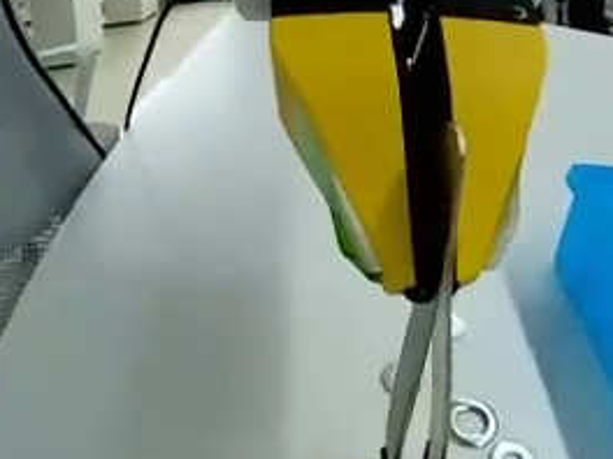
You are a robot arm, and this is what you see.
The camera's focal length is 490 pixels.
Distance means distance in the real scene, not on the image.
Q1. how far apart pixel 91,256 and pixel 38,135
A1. around 10.0 centimetres

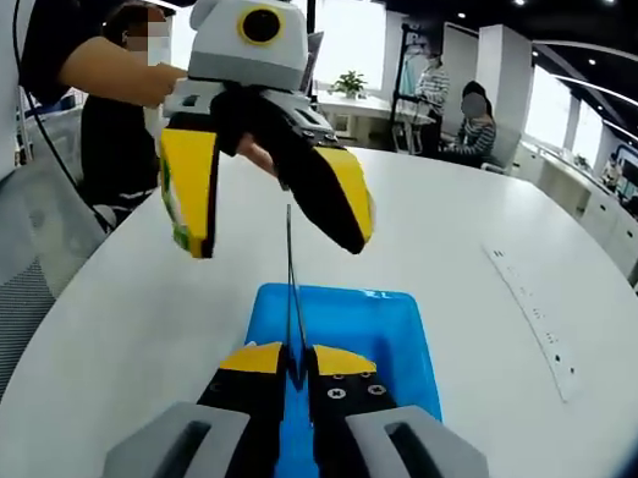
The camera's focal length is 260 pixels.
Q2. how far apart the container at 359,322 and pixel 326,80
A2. around 423.3 centimetres

